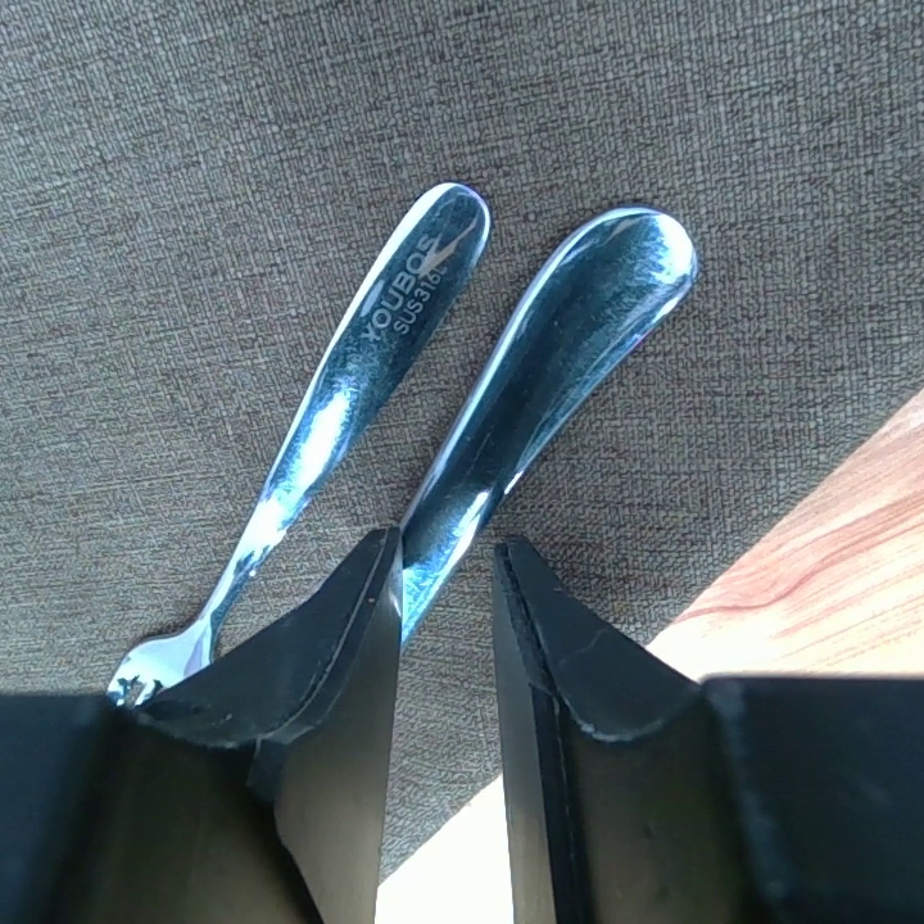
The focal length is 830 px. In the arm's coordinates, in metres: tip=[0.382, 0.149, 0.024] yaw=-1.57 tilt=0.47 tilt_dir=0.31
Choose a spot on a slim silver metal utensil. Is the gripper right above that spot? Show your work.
Slim silver metal utensil: pixel (415, 280)
Spot straight below the gripper: (445, 550)
Offset right in the image: about -0.004 m
Offset up in the image: about 0.049 m
Image right, in the arm's axes = (cos(yaw), sin(yaw)) = (cos(-1.57), sin(-1.57)) = (0.001, -1.000)
Image up, in the arm's axes = (-sin(yaw), cos(yaw)) = (1.000, 0.001)
Move = offset right * image right + offset up * image up = -0.004 * (0.001, -1.000) + 0.049 * (1.000, 0.001) = (0.049, 0.004) m
Target = tip + move = (0.382, 0.149) + (0.049, 0.004) = (0.431, 0.153) m
Length of the move = sqrt(0.049^2 + 0.004^2) = 0.049 m
Lined up (within 0.02 m)? 0.049 >= 0.02, so no
